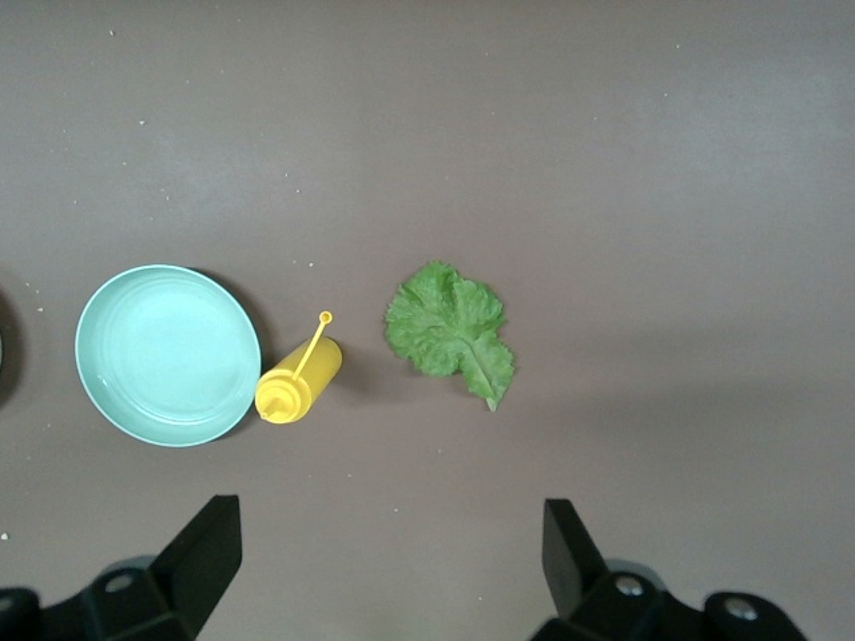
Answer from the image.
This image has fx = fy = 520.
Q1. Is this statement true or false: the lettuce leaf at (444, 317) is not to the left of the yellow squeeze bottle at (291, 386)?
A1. true

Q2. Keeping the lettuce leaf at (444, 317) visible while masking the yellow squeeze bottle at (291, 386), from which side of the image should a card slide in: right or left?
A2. left

